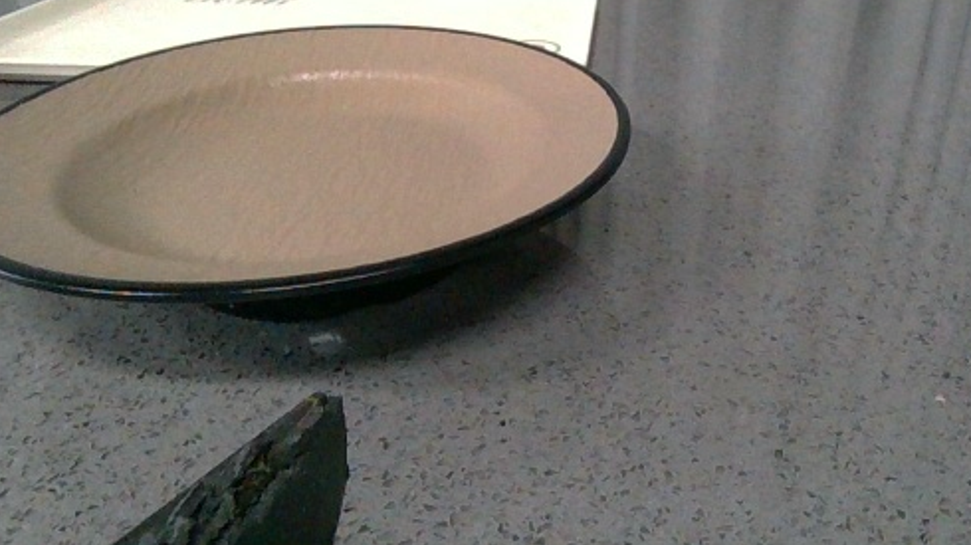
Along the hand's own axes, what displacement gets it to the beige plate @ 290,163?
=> 4.9 inches to the left / 2.3 inches down / 8.1 inches forward
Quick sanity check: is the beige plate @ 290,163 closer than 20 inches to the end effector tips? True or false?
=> True
